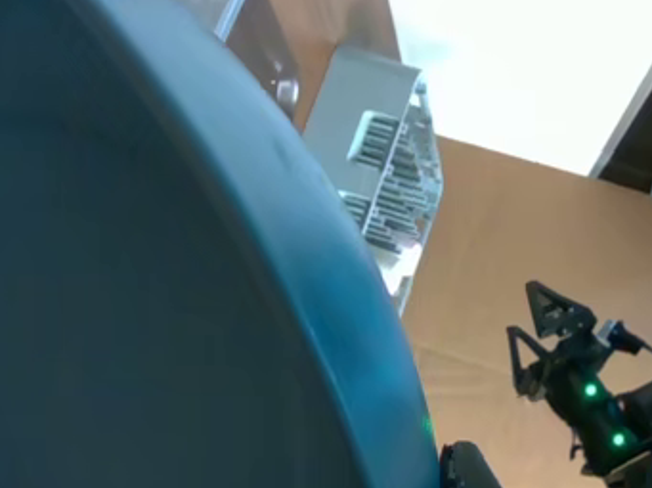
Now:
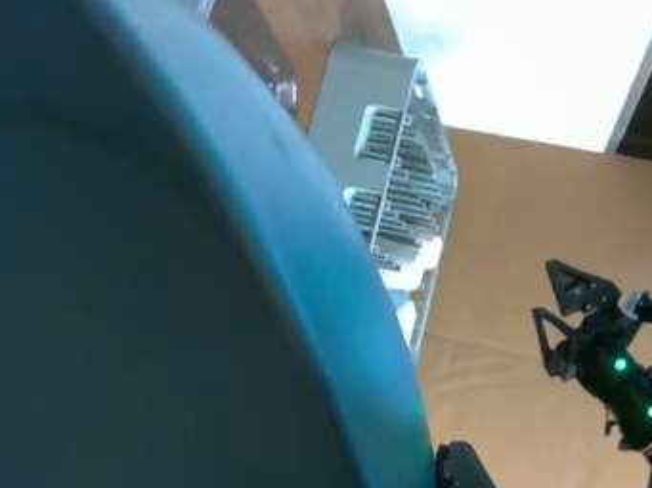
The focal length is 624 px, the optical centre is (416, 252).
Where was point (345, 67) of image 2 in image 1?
[346, 70]
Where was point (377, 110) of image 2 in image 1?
[374, 115]
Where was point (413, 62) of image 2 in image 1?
[415, 71]
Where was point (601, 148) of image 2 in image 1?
[585, 172]
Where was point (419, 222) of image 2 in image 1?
[402, 229]
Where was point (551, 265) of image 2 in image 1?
[531, 286]
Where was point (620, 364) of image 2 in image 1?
[590, 390]
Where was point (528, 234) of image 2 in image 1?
[506, 250]
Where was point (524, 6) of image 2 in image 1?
[527, 28]
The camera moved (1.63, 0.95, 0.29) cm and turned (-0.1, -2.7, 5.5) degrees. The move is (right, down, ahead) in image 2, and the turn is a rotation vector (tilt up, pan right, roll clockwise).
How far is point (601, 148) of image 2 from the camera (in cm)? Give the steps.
Same point in image 1: (585, 172)
Lens distortion: small
Corrected for the turn = (585, 172) rotated by (0.1, 2.7, -5.5) degrees = (608, 152)
Disparity in x = 608 - 601 = 7 px, too small to triangulate
Depth by eye ≈ 128.0 cm
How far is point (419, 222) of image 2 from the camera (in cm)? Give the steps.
Same point in image 1: (402, 229)
Lens distortion: small
Corrected for the turn = (402, 229) rotated by (0.1, 2.7, -5.5) degrees = (429, 228)
Disparity in x = 429 - 419 = 10 px
Pixels from centre = 429 - 416 = 13 px
Depth = (focal length * move right - pixels from centre * move ahead) / disparity = (624 * 1.63 - 13 * 0.29) / 10 = (1017.12 - 3.77) / 10 = 1013.35 / 10 = 101.3 cm
